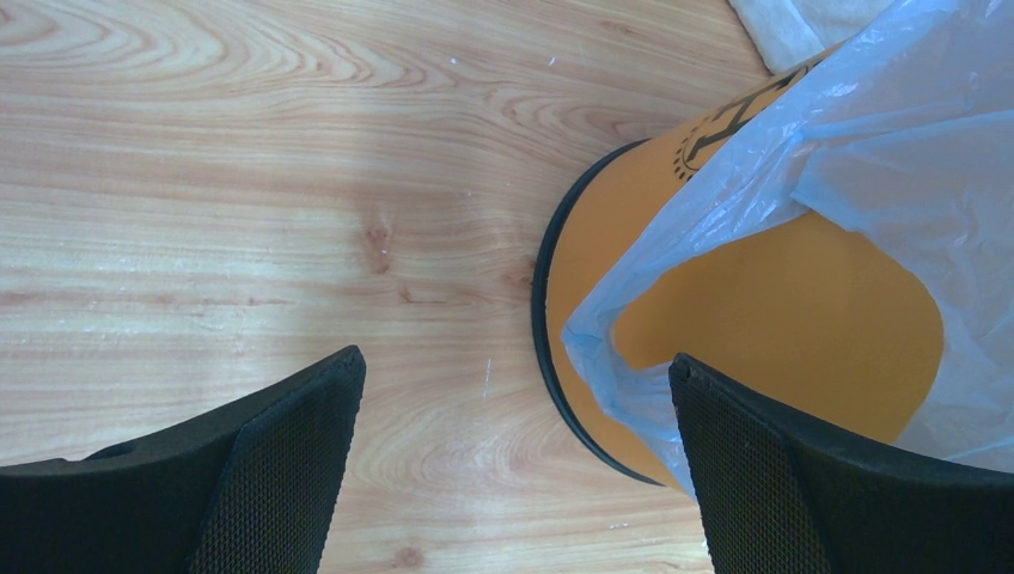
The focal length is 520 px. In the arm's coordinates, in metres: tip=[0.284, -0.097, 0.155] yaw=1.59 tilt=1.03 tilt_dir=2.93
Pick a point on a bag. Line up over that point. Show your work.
Bag: at (874, 148)
Where the gripper would land: (421, 351)
Offset right in the image ≈ 0.081 m
Offset up in the image ≈ 0.056 m
Image right, in the arm's axes = (cos(yaw), sin(yaw)) = (cos(1.59), sin(1.59)) = (-0.019, 1.000)
Image up, in the arm's axes = (-sin(yaw), cos(yaw)) = (-1.000, -0.019)
Move = offset right × image right + offset up × image up = 0.081 × (-0.019, 1.000) + 0.056 × (-1.000, -0.019) = (-0.058, 0.080) m
New position = tip + move = (0.284, -0.097) + (-0.058, 0.080) = (0.226, -0.017) m
Length of the move = √((-0.058)² + 0.080²) = 0.099 m
Lined up already (within 0.02 m)? 0.099 ≥ 0.02, so no
